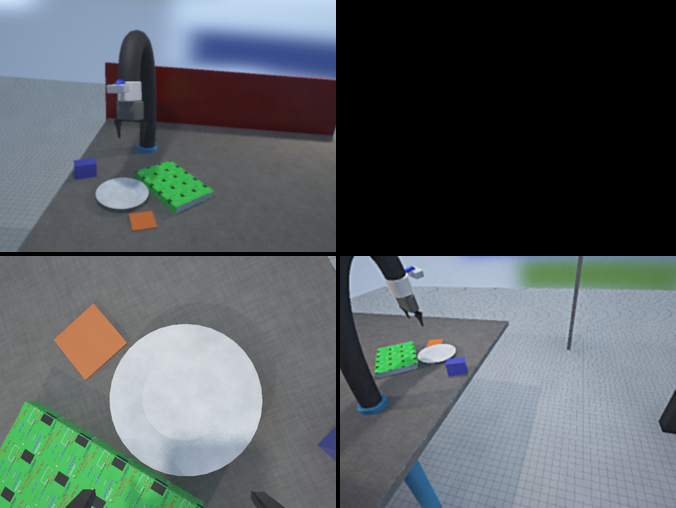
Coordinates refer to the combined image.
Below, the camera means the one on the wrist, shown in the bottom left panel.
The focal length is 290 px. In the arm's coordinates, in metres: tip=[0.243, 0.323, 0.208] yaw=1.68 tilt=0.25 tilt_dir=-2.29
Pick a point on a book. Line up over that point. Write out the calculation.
Book: pixel (65, 468)
Going straight down, the gripper lands at: (189, 449)
Offset right in the picture: about -0.141 m
Offset up in the picture: about -0.023 m
Picture right, in the arm's axes = (cos(yaw), sin(yaw)) = (cos(1.68), sin(1.68)) = (-0.109, 0.994)
Picture up, in the arm's axes = (-sin(yaw), cos(yaw)) = (-0.994, -0.109)
Move = offset right * picture right + offset up * picture up = -0.141 * (-0.109, 0.994) + (-0.023) * (-0.994, -0.109) = (0.038, -0.138) m
New position = tip + move = (0.243, 0.323) + (0.038, -0.138) = (0.281, 0.185) m
Length of the move = sqrt(0.038^2 + (-0.138)^2) = 0.143 m
Already lined up (within 0.02 m)? 0.143 >= 0.02, so no
